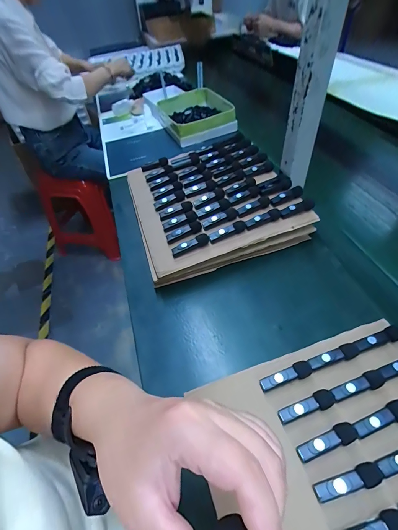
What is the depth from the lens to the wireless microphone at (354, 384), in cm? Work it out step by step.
Edges: (332, 394), (383, 375)
Real span parallel to the image plane ≈ 6.4 cm
Span in the image = √((383 − 332)² + (394 − 375)²) = 54 px
Focal length ≈ 280 px
Distance = focal length × real span / span in the image = 280 × 6.4 / 54 = 33.2 cm
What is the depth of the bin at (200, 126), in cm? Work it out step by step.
Edges: (151, 112), (235, 112)
Real span parallel to the image plane ≈ 25.9 cm
Span in the image = 235 − 151 = 84 px
Distance = focal length × real span / span in the image = 280 × 25.9 / 84 = 86.3 cm
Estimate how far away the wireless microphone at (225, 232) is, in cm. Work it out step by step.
Edges: (209, 239), (245, 224)
Real span parallel to the image plane ≈ 6.7 cm
Span in the image = √((245 − 209)² + (239 − 224)²) = 39 px
Distance = focal length × real span / span in the image = 280 × 6.7 / 39 = 48.1 cm
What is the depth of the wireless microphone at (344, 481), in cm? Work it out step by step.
Edges: (314, 492), (381, 471)
Real span parallel to the image plane ≈ 6.8 cm
Span in the image = √((381 − 314)² + (492 − 471)²) = 70 px
Distance = focal length × real span / span in the image = 280 × 6.8 / 70 = 27.2 cm
